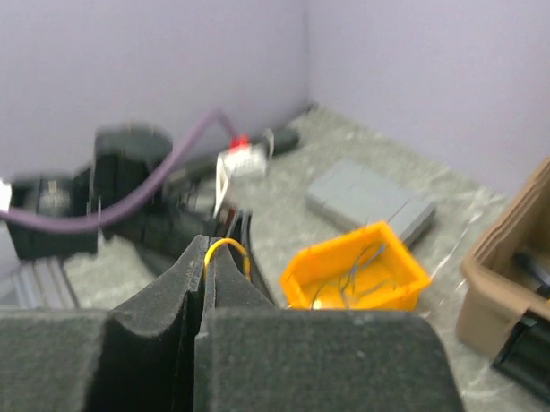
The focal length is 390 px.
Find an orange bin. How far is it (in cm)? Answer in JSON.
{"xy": [357, 272], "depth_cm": 62.6}
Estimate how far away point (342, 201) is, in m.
0.679
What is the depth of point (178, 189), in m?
0.837
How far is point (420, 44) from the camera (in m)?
0.664
